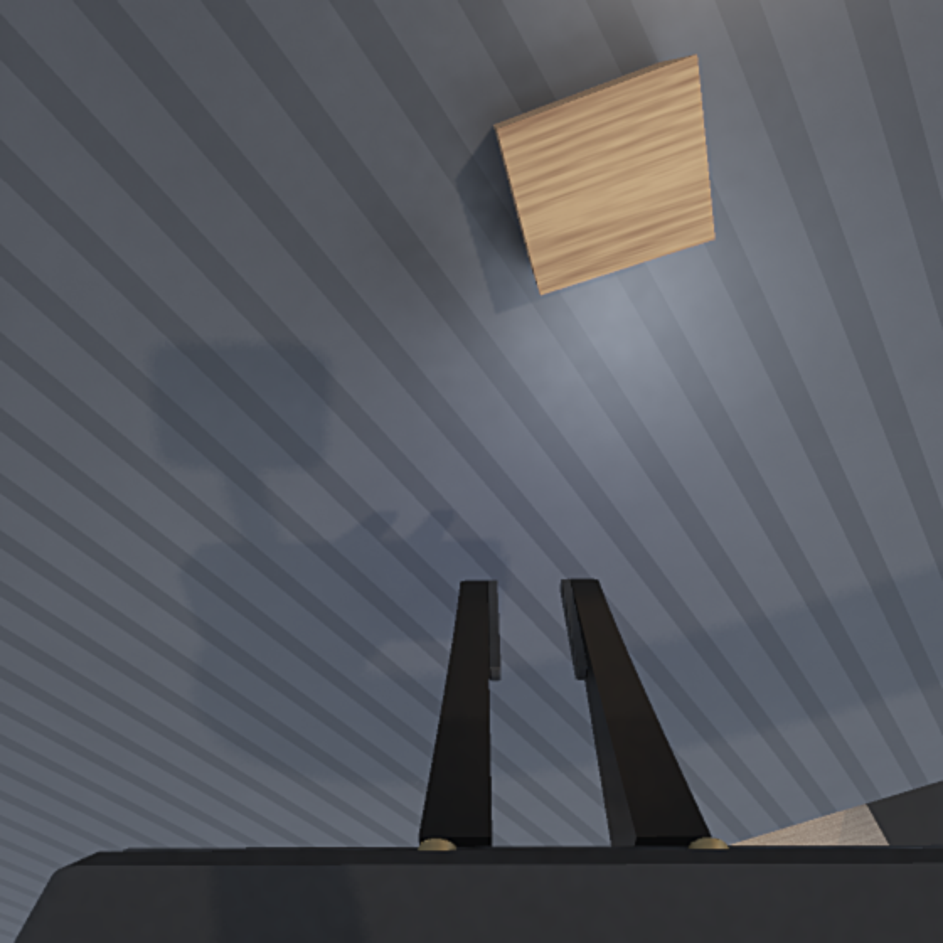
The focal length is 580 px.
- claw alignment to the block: right: 2.3 cm, up: 8.5 cm
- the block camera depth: 15.5 cm
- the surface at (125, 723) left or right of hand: left
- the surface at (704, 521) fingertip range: 14.9 cm
